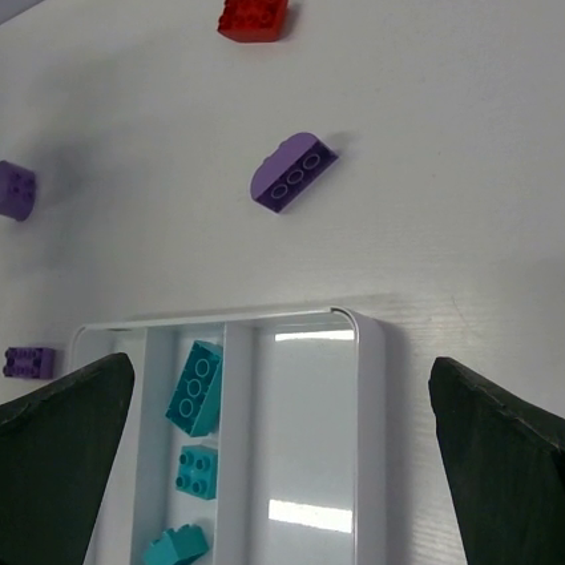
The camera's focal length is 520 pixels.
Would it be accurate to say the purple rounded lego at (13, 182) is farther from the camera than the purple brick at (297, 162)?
yes
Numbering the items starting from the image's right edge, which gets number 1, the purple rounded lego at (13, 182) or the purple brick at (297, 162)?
the purple brick
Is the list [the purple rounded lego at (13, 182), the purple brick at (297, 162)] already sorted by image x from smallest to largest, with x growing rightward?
yes
